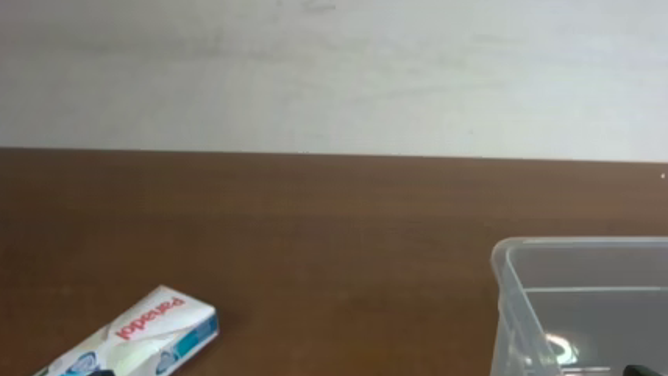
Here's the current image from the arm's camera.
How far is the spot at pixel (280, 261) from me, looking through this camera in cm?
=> About 43.7 cm.
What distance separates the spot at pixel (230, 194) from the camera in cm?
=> About 55.1 cm.
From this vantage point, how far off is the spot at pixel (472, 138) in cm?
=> About 63.5 cm.
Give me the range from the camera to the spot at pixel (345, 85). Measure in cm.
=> About 61.6 cm.
